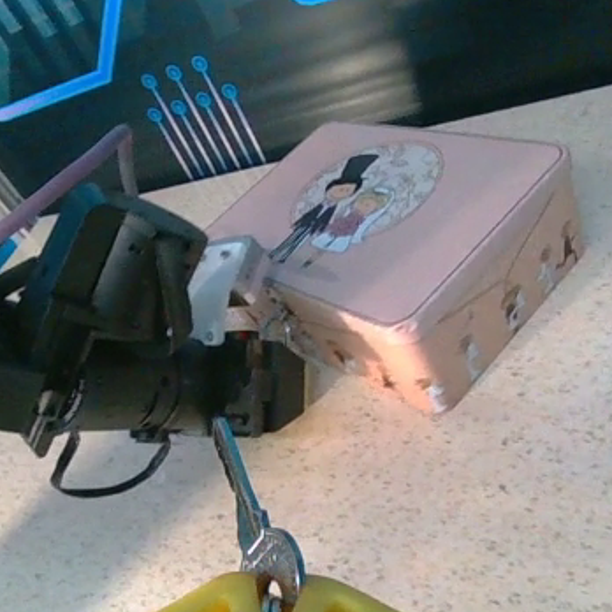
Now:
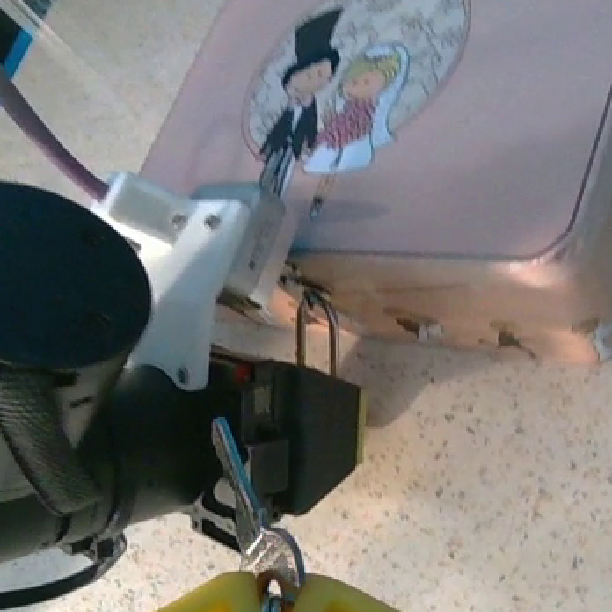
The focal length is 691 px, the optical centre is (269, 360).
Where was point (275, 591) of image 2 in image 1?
on the gripper
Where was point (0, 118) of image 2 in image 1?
out of view
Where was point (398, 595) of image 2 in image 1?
out of view
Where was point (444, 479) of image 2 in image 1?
hidden
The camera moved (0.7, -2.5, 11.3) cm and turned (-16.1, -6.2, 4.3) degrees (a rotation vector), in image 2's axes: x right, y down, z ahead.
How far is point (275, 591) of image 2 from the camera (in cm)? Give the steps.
Same point in image 1: it moves with the camera, so can't triangulate
Estimated depth ≈ 8.6 cm
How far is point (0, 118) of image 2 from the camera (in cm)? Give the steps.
Same point in image 1: out of view, so can't triangulate
Estimated depth ≈ 76.1 cm
